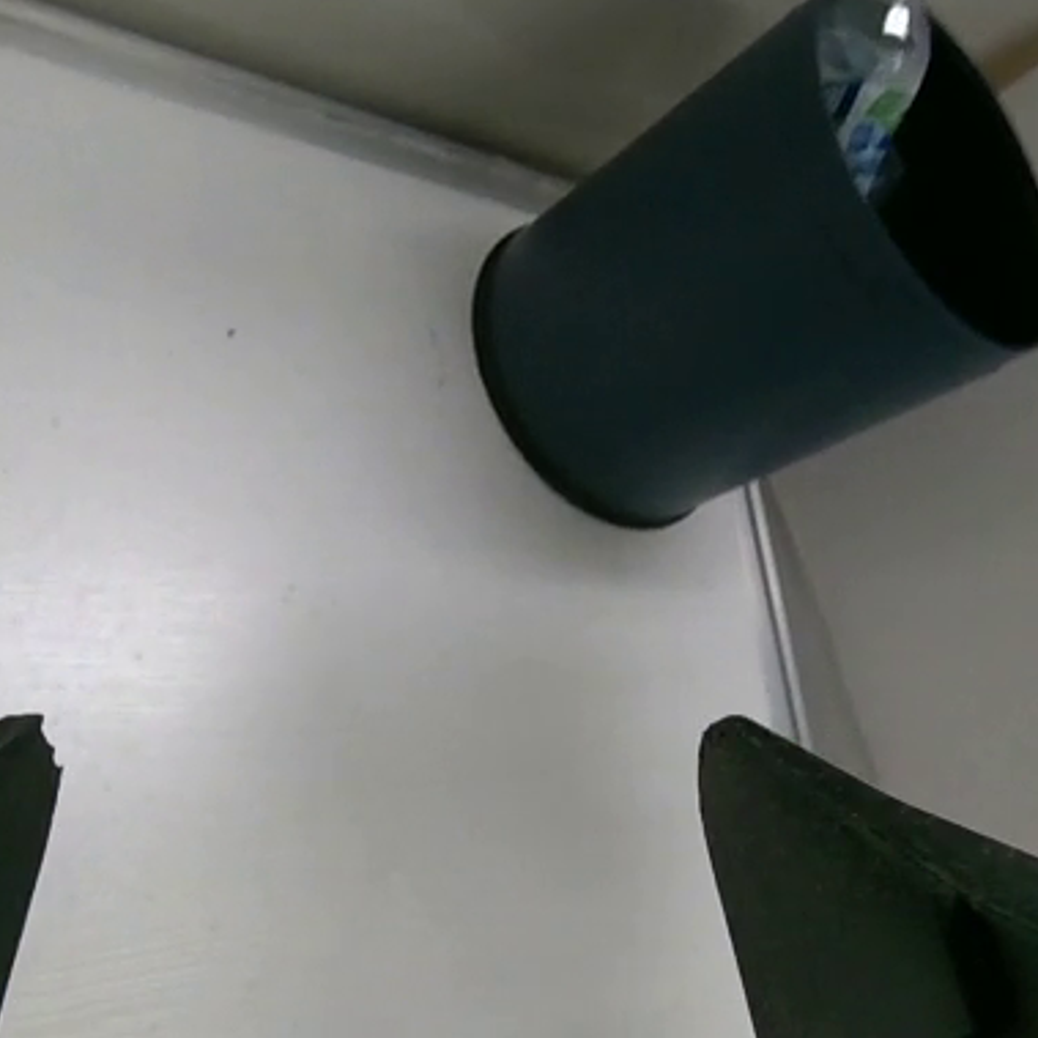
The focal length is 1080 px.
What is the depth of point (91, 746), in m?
0.489
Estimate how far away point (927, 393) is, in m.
0.574
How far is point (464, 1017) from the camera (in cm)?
56.4
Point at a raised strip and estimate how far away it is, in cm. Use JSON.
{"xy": [781, 631], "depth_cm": 81.2}
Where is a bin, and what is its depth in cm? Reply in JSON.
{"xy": [738, 308], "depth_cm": 55.5}
